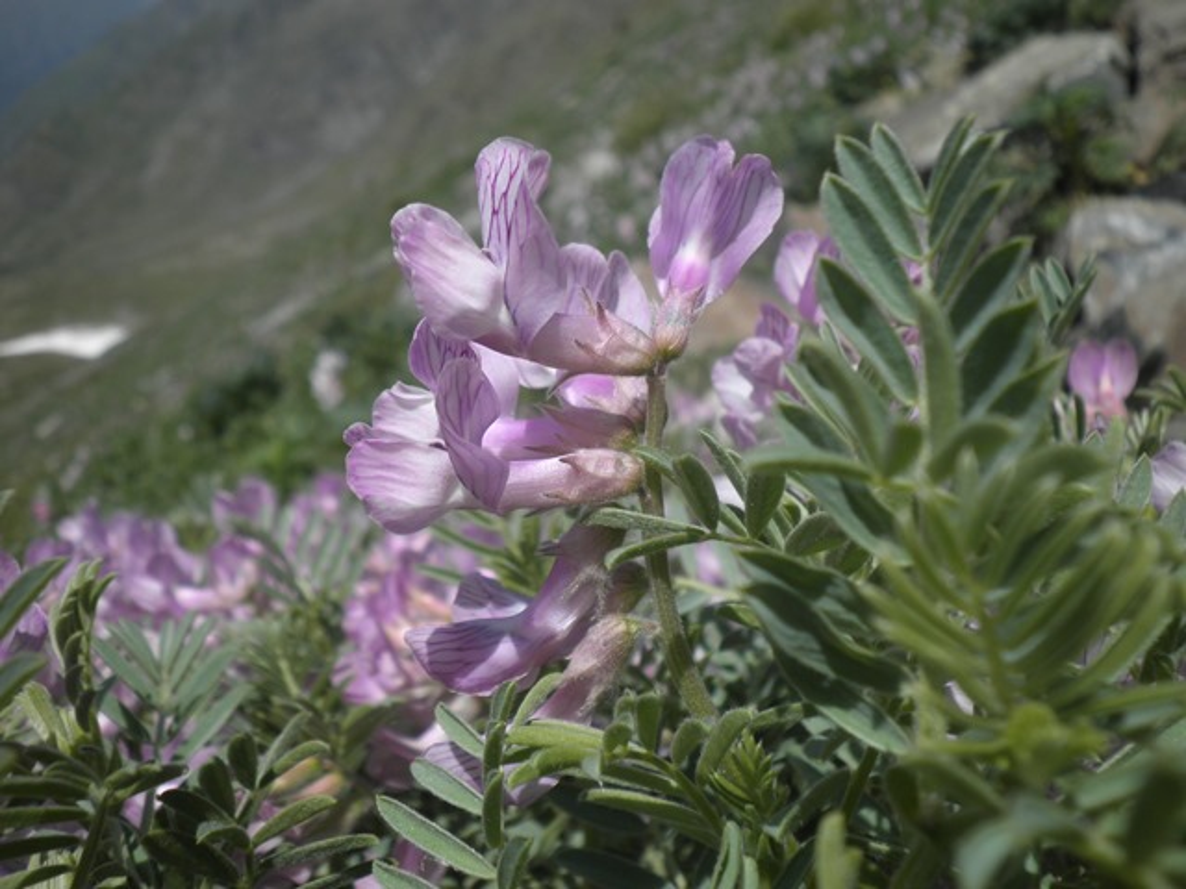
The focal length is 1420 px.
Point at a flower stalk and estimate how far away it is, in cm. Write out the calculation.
Position in the image: (664, 571)
Endpoints: (649, 375), (693, 715)
Size in the image = √((693 − 649)² + (715 − 375)²) = 343 px
Real size ≈ 2.7 cm
Distance = focal length × real size ÷ size in the image = 1420 × 2.7 ÷ 343 = 11.2 cm
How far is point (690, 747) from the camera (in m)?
0.108
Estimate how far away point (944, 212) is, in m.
0.111
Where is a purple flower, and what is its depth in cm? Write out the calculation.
Position in the image: (479, 443)
Endpoints: (345, 436), (638, 462)
Size in the image = √((638 − 345)² + (462 − 436)²) = 294 px
Real size ≈ 2.5 cm
Distance = focal length × real size ÷ size in the image = 1420 × 2.5 ÷ 294 = 12.1 cm
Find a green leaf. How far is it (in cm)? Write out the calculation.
Position in the image: (868, 247)
Endpoints: (825, 176), (912, 323)
Size in the image = √((912 − 825)² + (323 − 176)²) = 171 px
Real size ≈ 1.3 cm
Distance = focal length × real size ÷ size in the image = 1420 × 1.3 ÷ 171 = 10.8 cm
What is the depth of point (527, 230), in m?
0.113
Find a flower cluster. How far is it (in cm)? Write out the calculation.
Position in the image: (573, 371)
Endpoints: (440, 676), (701, 137)
Size in the image = √((701 − 440)² + (676 − 137)²) = 599 px
Real size ≈ 5.2 cm
Distance = focal length × real size ÷ size in the image = 1420 × 5.2 ÷ 599 = 12.3 cm
